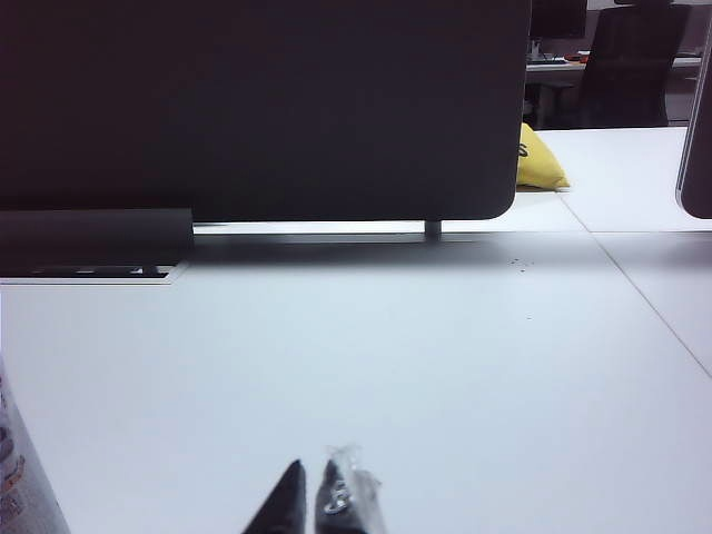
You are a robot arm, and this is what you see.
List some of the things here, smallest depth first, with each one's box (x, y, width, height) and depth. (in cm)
- black computer monitor: [0, 0, 531, 221], 61.4 cm
- yellow bag: [516, 123, 54, 66], 85.8 cm

